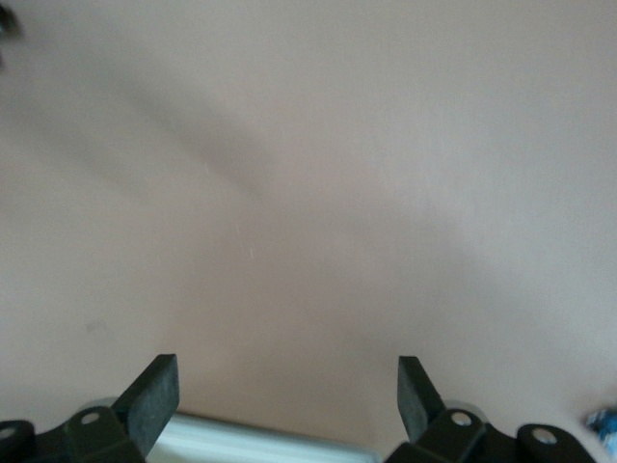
1. Range to the surface at 145,153? (Unit: m) Number only.
0.300
2. Tell me the distance from the viewpoint to the surface at 373,229. (Unit: m) Number only.
0.334
3. By what amount is the surface at 75,263 deeper than the surface at 113,30? (Unit: m) Number only.
0.068
4. How far back from the lens is the surface at 397,142? (Unit: m) Number only.
0.305
